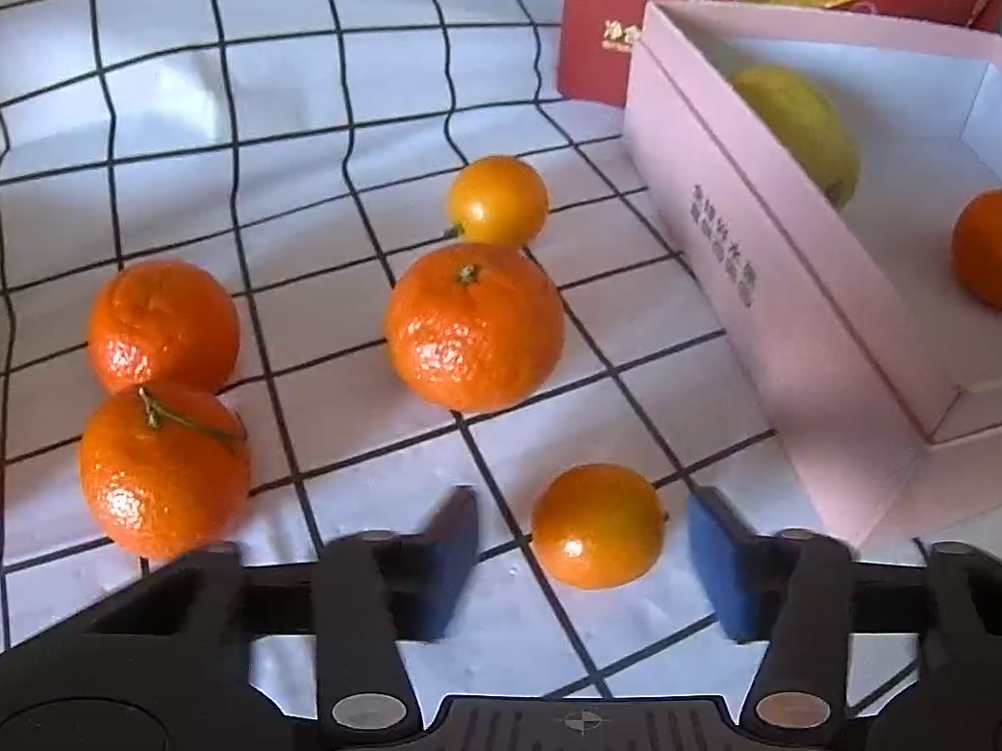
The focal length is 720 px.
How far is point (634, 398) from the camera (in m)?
0.205
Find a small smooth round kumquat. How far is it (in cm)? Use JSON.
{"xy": [499, 202], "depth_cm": 22.4}
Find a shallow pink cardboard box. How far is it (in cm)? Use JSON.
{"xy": [781, 311], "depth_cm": 18.9}
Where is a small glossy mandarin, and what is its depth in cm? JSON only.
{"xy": [598, 527], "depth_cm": 15.1}
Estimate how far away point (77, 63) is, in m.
0.197
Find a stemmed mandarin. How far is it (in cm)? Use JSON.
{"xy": [162, 469], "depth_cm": 13.8}
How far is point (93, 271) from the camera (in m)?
0.216
